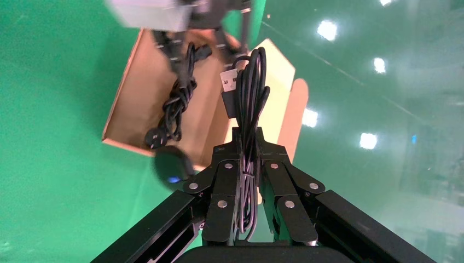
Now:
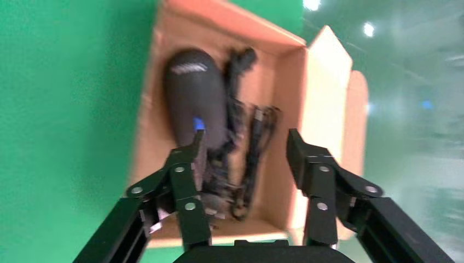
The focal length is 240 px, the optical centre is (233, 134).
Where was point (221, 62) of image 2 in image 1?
[190, 42]
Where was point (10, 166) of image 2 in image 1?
[42, 73]
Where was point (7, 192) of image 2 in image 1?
[38, 87]
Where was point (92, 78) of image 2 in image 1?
[100, 33]
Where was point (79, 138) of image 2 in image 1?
[85, 68]
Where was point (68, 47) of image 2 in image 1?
[89, 12]
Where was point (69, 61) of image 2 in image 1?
[88, 20]
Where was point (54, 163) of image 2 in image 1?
[67, 78]
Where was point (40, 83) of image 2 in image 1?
[68, 29]
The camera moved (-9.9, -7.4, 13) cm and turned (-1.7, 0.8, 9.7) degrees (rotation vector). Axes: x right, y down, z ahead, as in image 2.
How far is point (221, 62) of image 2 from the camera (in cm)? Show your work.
Same point in image 1: (190, 42)
Lens distortion: small
With the camera's turn undone = (190, 42) rotated by (1.7, -0.8, -9.7) degrees = (170, 42)
Disparity in x = 170 - 221 = -51 px
Pixels from centre = 170 - 233 = -63 px
Depth = (focal length * move right - pixels from centre * move ahead) / disparity = (240 * (-9.9) - (-63) * 13) / (-51) = (-2376 - (-819)) / (-51) = -1557 / (-51) = 30.5 cm
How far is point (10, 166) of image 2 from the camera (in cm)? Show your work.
Same point in image 1: (42, 73)
Lens distortion: small
With the camera's turn undone = (42, 73) rotated by (1.7, -0.8, -9.7) degrees = (27, 99)
Disparity in y = 99 - 166 = -67 px
Pixels from centre = 99 - 134 = -35 px
Depth = (focal length * move down - pixels from centre * move ahead) / disparity = (240 * (-7.4) - (-35) * 13) / (-67) = (-1776 - (-455)) / (-67) = -1321 / (-67) = 19.7 cm
